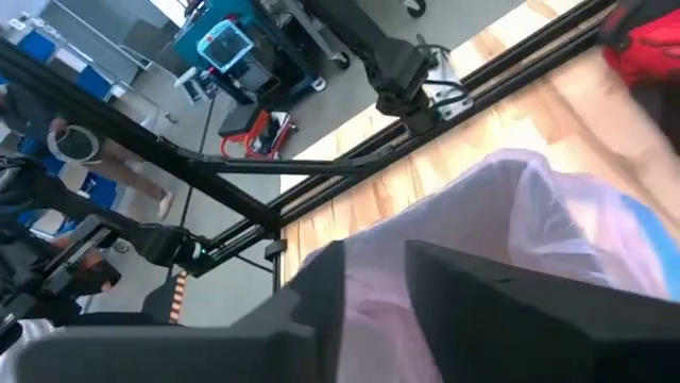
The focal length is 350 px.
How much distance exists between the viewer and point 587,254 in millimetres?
174

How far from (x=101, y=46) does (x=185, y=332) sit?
474.6cm

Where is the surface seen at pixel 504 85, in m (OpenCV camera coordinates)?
(0.257, -0.170, 0.539)

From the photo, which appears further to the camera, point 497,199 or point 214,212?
point 214,212

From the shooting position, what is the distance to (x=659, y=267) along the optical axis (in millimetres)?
189

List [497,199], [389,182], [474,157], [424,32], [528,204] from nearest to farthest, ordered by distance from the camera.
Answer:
1. [528,204]
2. [497,199]
3. [474,157]
4. [389,182]
5. [424,32]

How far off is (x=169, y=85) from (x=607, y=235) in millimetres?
5088

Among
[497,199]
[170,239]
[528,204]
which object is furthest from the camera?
[170,239]

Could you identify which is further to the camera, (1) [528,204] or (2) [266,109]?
(2) [266,109]

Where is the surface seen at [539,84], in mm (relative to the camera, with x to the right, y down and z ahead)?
(301, -165, 517)

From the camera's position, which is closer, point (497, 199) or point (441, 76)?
point (497, 199)

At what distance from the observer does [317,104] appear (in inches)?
96.55

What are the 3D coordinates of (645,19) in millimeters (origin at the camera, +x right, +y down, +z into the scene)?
(359, -205, 403)

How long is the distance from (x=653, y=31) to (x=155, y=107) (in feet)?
15.65

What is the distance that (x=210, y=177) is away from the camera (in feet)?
1.97

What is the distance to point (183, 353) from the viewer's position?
36 mm

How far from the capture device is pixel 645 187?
14.56 inches

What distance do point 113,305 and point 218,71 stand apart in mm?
2134

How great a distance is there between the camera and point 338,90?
7.730ft

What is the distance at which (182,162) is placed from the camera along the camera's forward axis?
1.858ft

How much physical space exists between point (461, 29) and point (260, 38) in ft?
4.54

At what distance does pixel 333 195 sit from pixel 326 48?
1.98 meters

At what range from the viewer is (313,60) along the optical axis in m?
2.77
